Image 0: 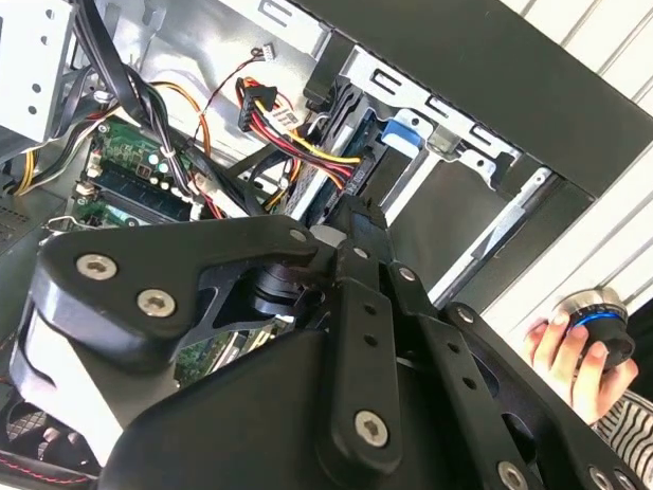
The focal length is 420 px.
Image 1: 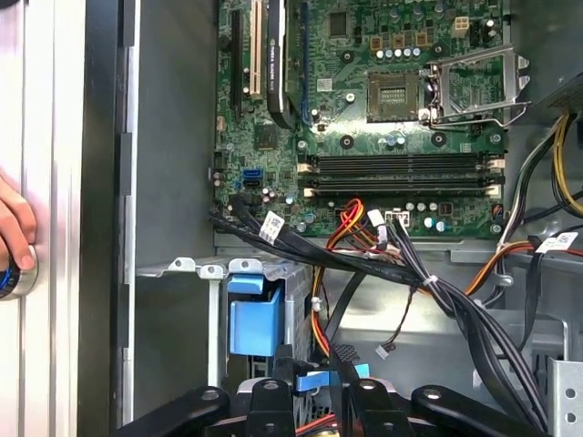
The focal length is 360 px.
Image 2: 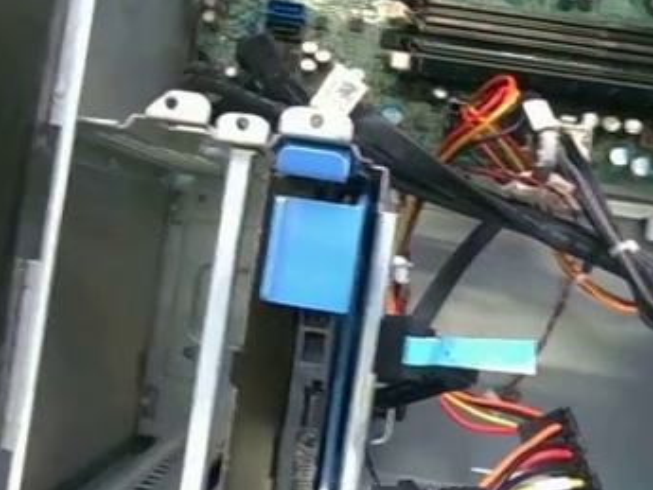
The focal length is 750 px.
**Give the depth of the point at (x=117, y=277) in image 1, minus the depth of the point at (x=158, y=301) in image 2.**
-16.4 centimeters

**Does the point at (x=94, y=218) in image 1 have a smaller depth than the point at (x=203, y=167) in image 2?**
yes

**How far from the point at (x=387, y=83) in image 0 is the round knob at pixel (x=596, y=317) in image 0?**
about 36.7 centimeters

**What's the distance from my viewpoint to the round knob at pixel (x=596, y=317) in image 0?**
about 40.3 centimeters

